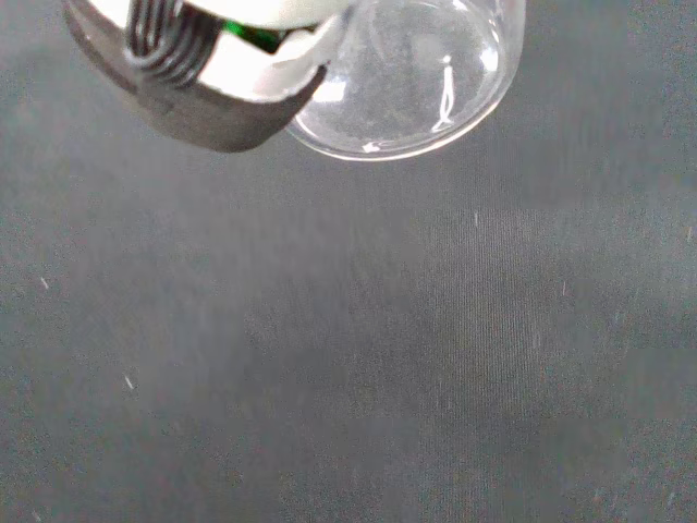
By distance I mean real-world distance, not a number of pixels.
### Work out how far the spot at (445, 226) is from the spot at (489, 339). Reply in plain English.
The distance is about 4.1cm.

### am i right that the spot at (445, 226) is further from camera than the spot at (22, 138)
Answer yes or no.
No

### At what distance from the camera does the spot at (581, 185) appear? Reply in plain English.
That's 20.3cm.

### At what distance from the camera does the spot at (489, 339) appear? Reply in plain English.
About 18.0cm.

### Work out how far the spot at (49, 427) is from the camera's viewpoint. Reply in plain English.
It's roughly 19.3cm from the lens.

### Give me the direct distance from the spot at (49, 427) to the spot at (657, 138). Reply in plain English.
Close to 20.1cm.

